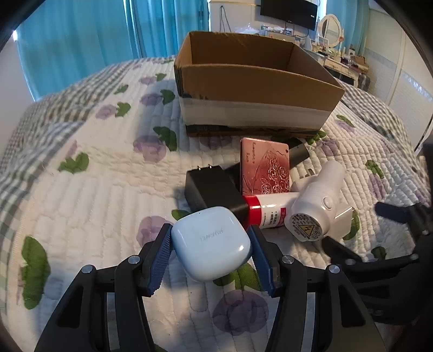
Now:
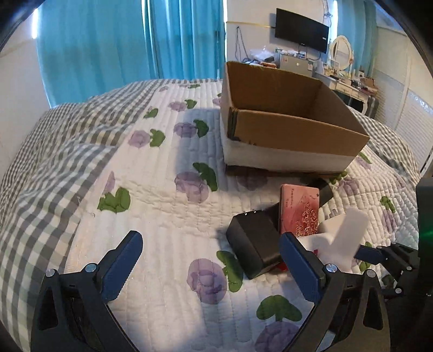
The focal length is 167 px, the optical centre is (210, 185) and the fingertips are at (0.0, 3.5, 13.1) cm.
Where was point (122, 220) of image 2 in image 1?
[78, 179]
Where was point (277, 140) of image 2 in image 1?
[230, 92]
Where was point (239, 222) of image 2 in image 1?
[192, 178]
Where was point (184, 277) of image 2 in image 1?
[133, 232]
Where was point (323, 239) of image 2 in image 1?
[295, 197]
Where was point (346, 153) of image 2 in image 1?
[318, 107]
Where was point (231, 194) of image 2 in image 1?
[192, 154]
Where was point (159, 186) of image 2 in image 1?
[116, 148]
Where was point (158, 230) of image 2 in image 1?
[111, 188]
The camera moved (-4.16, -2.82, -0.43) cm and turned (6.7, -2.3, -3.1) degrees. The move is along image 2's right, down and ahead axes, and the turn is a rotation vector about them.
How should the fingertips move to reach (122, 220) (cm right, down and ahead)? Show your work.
Match in image 1: (78, 179)
Lens distortion: too large to triangulate
Estimated depth ≈ 13.1 cm
Right of the camera ≈ -7.8 cm
Down from the camera ≈ 3.1 cm
From the fingertips = (right, down, depth) − fingertips = (-7.8, 3.1, 13.1) − (0.0, 3.5, 13.1) = (-7.8, -0.4, 0.0) cm
Would closing now pinch that exact spot? no
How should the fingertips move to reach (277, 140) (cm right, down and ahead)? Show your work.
Match in image 1: (230, 92)
Lens distortion: too large to triangulate
Estimated depth ≈ 16.9 cm
Right of the camera ≈ 7.4 cm
Down from the camera ≈ -4.9 cm
From the fingertips = (right, down, depth) − fingertips = (7.4, -4.9, 16.9) − (0.0, 3.5, 13.1) = (7.4, -8.4, 3.8) cm
Would closing now pinch that exact spot? no
